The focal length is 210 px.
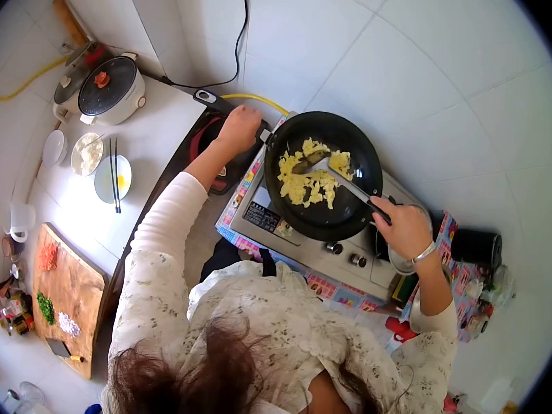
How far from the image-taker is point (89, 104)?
0.410 meters

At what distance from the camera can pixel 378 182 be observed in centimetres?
53.0

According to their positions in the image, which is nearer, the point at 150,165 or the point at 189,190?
the point at 189,190

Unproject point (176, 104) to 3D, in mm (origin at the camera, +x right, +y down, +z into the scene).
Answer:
(-325, -346, 596)

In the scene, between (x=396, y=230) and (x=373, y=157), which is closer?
(x=396, y=230)

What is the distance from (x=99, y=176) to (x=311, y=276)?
80.6cm

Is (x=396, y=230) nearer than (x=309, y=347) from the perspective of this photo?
No

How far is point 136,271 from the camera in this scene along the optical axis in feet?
0.672

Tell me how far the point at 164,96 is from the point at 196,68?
0.247m

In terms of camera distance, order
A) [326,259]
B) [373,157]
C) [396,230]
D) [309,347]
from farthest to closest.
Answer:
[326,259]
[373,157]
[396,230]
[309,347]

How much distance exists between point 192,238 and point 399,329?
6.001 ft

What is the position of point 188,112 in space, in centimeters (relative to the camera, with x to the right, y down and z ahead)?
(-28.0, -31.0, 60.4)

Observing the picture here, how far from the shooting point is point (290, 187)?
554 millimetres

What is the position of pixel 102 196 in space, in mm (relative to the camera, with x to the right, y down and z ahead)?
(-504, -32, 472)

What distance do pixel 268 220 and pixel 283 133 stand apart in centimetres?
25.4

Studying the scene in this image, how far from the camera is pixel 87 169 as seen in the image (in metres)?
0.461

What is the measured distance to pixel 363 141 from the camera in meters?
0.516

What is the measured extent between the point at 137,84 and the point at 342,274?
0.923 meters

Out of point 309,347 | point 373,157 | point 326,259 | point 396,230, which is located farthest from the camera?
point 326,259

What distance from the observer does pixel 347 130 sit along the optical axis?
0.515 meters

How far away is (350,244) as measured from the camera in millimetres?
682

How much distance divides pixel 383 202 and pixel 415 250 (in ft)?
0.330

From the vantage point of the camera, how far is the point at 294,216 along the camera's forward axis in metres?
0.518
